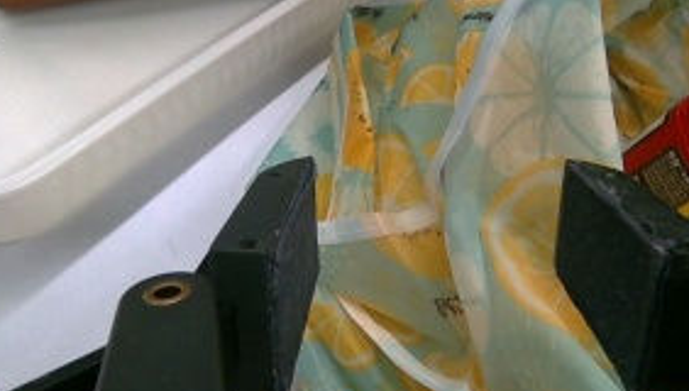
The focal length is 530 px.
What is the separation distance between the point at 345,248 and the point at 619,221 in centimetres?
9.3

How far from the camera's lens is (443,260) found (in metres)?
0.15

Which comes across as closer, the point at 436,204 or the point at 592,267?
the point at 592,267

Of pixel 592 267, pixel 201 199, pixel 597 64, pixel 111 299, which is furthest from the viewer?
pixel 201 199

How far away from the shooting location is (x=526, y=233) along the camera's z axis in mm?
128

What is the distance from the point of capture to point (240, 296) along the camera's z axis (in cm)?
7.5

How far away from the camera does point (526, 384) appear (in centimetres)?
11.9

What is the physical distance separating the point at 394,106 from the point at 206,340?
5.26 inches

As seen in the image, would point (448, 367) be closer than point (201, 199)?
Yes

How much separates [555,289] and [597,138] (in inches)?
1.44

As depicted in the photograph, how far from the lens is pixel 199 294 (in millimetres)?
71

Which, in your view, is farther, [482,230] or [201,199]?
[201,199]

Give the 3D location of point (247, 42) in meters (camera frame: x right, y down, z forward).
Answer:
(-0.034, -0.055, 0.193)

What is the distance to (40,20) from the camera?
0.21m

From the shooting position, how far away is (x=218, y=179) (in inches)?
7.97

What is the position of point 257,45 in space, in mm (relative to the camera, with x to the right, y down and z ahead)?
(-32, -56, 202)

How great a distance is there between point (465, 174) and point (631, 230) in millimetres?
64

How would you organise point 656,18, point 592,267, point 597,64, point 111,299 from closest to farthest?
point 592,267 → point 597,64 → point 111,299 → point 656,18

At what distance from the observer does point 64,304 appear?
16.6cm

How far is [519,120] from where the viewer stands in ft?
0.42

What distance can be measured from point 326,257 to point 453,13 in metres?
0.10

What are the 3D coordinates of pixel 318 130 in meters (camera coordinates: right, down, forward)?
(-0.009, -0.025, 0.208)

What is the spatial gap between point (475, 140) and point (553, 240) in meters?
0.03
